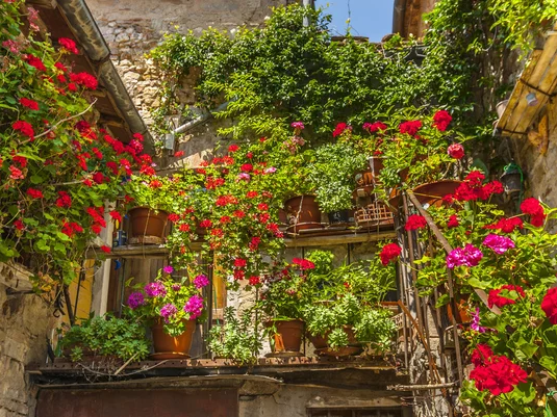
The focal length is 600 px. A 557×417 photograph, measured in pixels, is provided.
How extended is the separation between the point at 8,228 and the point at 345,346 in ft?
9.43

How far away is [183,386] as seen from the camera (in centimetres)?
543

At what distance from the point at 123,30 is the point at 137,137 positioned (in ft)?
11.2

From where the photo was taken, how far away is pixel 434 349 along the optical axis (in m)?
4.81

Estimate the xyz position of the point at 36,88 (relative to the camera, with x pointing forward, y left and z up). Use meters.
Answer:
(4.56, 1.85, 0.92)

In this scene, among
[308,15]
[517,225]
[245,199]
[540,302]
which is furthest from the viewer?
[308,15]

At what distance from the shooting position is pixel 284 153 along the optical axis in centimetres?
699

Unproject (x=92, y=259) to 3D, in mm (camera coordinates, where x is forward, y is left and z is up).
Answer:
(6010, 1878, -514)

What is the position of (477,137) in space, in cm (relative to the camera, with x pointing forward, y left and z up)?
(615, -202, 72)

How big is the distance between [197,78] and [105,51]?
8.38 ft

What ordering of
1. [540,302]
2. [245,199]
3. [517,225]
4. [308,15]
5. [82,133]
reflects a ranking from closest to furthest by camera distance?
[540,302] → [517,225] → [82,133] → [245,199] → [308,15]

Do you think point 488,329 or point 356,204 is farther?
point 356,204

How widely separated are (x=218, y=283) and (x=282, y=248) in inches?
63.2

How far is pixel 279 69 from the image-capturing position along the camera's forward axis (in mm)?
7869

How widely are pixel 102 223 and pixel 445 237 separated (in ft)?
8.98

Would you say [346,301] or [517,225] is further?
[346,301]

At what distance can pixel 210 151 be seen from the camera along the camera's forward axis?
782cm

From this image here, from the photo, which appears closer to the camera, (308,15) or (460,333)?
(460,333)

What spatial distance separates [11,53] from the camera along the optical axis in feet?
14.5

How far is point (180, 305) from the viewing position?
5.49 metres

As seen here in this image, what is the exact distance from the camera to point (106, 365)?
17.1 feet

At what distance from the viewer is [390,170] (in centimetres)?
579

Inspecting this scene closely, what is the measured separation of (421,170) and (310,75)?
2773 mm
